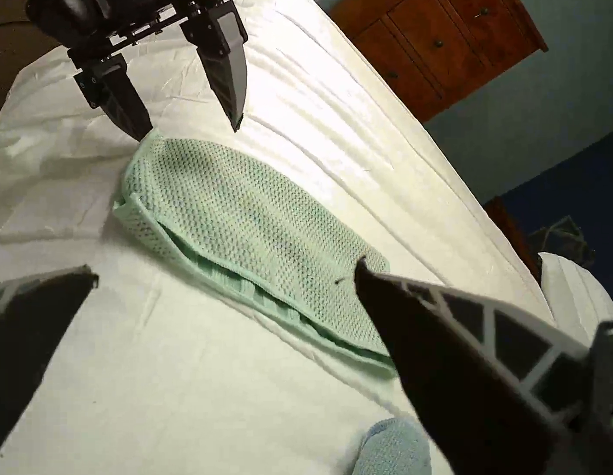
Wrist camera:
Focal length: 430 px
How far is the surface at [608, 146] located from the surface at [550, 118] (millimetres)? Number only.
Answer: 447
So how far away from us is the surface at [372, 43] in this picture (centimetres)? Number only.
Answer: 175.3
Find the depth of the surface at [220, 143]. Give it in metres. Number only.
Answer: 0.368
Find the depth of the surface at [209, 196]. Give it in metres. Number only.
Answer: 0.306
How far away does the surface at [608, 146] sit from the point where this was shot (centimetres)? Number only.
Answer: 259.0
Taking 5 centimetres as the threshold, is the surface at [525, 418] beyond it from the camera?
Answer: yes
